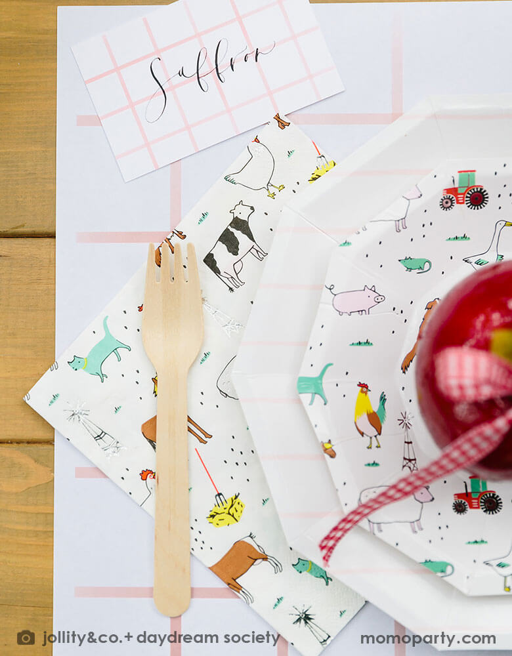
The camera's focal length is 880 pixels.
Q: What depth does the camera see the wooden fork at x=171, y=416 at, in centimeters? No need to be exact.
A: 38 centimeters or so.
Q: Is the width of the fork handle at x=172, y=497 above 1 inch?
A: no
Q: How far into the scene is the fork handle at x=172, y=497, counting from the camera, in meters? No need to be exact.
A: 0.37 meters.
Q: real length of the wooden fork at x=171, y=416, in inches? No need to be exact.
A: 6 inches or so.
